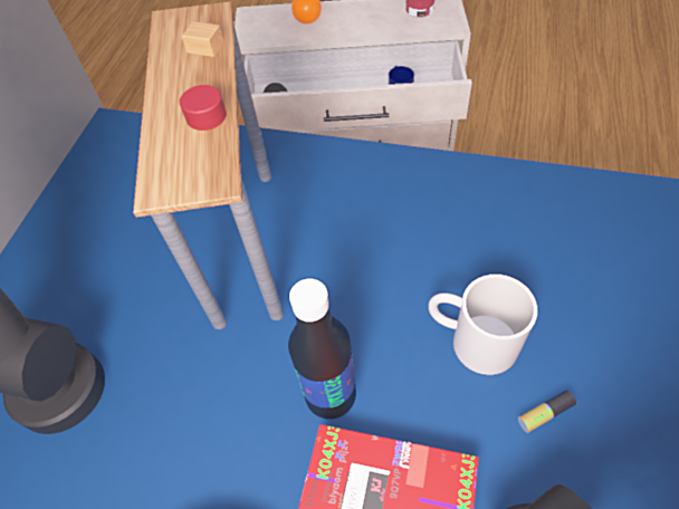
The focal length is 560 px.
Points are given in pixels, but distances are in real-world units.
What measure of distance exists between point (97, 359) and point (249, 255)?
25.3cm

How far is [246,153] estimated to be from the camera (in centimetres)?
87.8

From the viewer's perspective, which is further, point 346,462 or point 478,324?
point 478,324

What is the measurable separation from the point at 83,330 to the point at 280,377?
0.266m

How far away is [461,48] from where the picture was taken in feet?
4.710

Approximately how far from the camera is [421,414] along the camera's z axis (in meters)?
0.632

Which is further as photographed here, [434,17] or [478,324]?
[434,17]

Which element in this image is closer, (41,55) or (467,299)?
(467,299)

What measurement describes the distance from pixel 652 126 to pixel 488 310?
1.813 m

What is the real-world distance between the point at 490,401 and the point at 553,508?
181 millimetres

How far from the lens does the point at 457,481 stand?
55.2 centimetres

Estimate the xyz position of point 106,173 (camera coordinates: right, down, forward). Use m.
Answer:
(-0.358, -0.124, 0.873)

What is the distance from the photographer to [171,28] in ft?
2.039

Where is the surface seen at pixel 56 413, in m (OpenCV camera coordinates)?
(-0.311, 0.175, 0.626)

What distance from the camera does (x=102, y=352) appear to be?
70.3cm

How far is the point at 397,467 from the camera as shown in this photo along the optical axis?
22.21 inches

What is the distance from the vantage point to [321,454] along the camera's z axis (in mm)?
576
